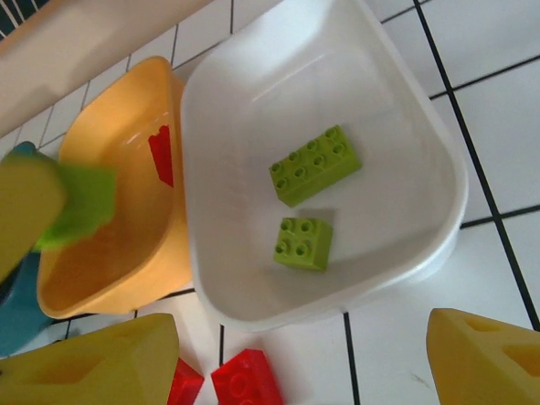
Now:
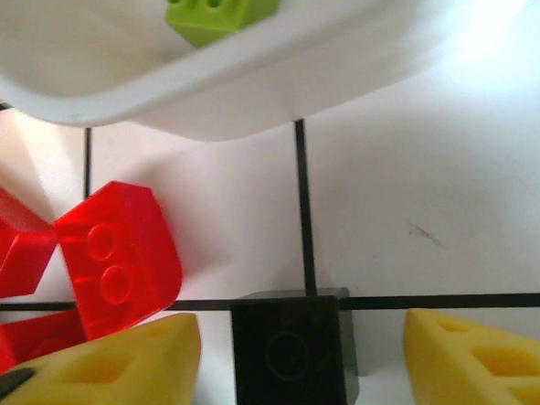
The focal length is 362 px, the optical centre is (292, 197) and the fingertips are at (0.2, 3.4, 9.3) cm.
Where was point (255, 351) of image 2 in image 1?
out of view
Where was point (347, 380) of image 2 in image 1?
out of view
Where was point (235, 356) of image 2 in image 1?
out of view
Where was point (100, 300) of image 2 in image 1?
out of view
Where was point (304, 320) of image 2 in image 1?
out of view
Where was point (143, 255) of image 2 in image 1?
[263, 394]
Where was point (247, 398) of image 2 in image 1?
out of view
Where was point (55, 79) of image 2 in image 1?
[231, 303]
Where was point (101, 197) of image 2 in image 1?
[238, 358]
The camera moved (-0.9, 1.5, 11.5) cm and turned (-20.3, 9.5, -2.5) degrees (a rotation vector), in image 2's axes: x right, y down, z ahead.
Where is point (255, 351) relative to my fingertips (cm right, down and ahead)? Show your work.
In image 1: out of view, so can't triangulate
Depth ≈ 9.6 cm
Right of the camera = (x - centre x) * depth / focal length = (255 - 292) * 9.6 / 362 = -1.0 cm
Down from the camera = (y - centre y) * depth / focal length = (351 - 197) * 9.6 / 362 = 4.1 cm
From the fingertips = (right, down, depth) - fingertips = (-1.0, 4.1, 9.6) - (0.2, 3.4, 9.3) = (-1.2, 0.7, 0.3) cm
Would closing now pinch that exact spot? yes
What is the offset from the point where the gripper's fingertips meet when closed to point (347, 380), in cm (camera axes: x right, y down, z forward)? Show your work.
In image 1: out of view, so can't triangulate
Depth ≈ 9.2 cm
Right of the camera = (x - centre x) * depth / focal length = (347 - 292) * 9.2 / 362 = 1.4 cm
Down from the camera = (y - centre y) * depth / focal length = (380 - 197) * 9.2 / 362 = 4.7 cm
From the fingertips = (right, down, depth) - fingertips = (1.4, 4.7, 9.2) - (0.2, 3.4, 9.3) = (1.2, 1.3, -0.1) cm
Would closing now pinch that exact spot? maybe
